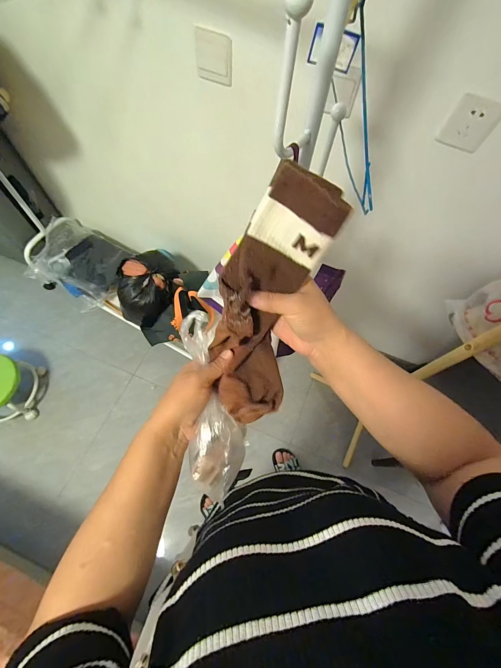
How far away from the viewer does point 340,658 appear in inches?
6.37

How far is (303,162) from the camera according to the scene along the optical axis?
446 millimetres

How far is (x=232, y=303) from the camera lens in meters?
0.310

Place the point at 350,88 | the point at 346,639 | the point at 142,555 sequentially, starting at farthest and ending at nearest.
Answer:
the point at 350,88, the point at 142,555, the point at 346,639

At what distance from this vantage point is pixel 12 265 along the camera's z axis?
1.644m

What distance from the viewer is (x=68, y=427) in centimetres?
138.6

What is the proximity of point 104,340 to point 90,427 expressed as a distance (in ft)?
1.390

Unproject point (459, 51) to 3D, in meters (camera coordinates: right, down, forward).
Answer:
(0.400, -0.542, 0.563)

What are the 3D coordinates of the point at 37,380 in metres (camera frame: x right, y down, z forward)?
(-0.995, 0.218, 1.374)

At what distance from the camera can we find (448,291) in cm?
100.3

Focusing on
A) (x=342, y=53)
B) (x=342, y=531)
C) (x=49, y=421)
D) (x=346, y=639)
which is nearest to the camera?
(x=346, y=639)

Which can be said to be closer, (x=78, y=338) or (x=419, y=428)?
(x=419, y=428)

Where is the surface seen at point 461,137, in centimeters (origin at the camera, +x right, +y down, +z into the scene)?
(45.6, -42.4, 63.5)

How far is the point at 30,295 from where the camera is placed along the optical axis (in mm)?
1629

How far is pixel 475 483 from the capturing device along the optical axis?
263mm

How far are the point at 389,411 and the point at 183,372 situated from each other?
23.5 cm

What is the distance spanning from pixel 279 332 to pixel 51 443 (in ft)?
4.790

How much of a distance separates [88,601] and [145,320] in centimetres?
107.0

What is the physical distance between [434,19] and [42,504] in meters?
1.916

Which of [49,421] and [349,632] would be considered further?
[49,421]

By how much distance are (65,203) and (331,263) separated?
136.9 centimetres

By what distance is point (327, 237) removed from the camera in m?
0.284
